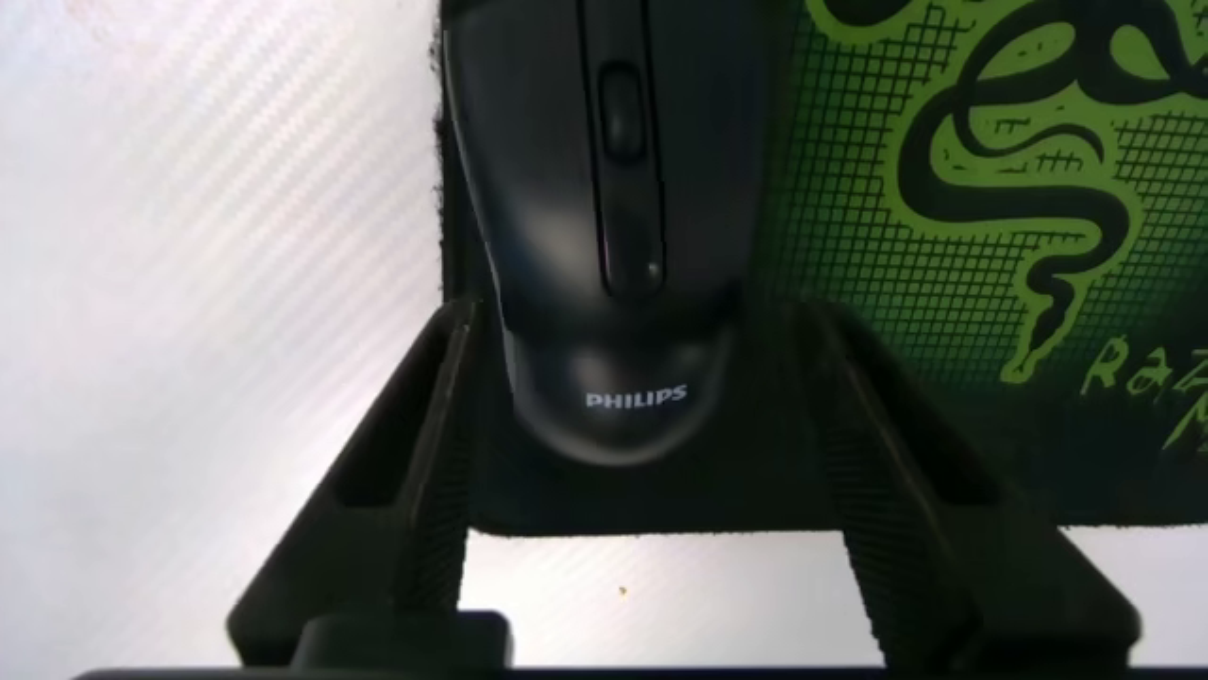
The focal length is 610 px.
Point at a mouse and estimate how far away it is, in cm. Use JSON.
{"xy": [606, 91], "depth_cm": 9.2}
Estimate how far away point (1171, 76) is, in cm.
14.2
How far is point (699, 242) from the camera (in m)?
0.10
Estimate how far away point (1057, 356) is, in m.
0.17
